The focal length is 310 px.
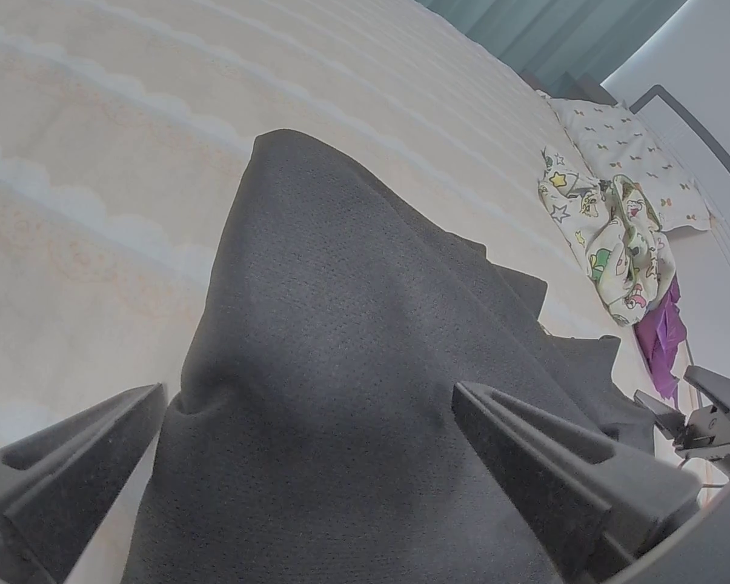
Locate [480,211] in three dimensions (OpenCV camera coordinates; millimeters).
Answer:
(99, -65, 258)

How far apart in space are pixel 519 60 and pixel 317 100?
1646 millimetres

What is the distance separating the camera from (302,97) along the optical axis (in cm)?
18.7

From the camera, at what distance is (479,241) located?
235 millimetres

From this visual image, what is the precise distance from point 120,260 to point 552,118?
128.0 centimetres

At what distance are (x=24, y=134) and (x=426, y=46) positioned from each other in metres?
0.596

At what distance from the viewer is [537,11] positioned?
1.002m

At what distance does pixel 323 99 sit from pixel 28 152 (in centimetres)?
19.0

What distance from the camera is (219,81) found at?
0.490ft

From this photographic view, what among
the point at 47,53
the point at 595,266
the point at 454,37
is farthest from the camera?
the point at 454,37

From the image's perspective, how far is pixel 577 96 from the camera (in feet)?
4.078

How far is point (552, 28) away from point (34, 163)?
6.044 feet

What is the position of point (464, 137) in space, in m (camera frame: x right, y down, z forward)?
(0.117, -0.166, 0.322)

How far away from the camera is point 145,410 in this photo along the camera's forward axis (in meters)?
0.076

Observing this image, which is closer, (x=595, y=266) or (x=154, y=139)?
(x=154, y=139)

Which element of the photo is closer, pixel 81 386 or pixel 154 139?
pixel 81 386

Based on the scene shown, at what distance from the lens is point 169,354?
93 millimetres

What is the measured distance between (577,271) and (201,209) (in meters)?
0.398

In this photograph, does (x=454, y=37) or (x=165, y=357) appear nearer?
(x=165, y=357)

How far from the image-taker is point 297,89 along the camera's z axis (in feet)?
0.620

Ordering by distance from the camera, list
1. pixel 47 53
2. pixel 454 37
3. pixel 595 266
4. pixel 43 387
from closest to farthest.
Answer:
1. pixel 43 387
2. pixel 47 53
3. pixel 595 266
4. pixel 454 37

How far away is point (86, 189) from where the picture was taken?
89mm

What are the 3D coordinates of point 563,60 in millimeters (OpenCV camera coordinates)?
(1069, -1094, 1222)
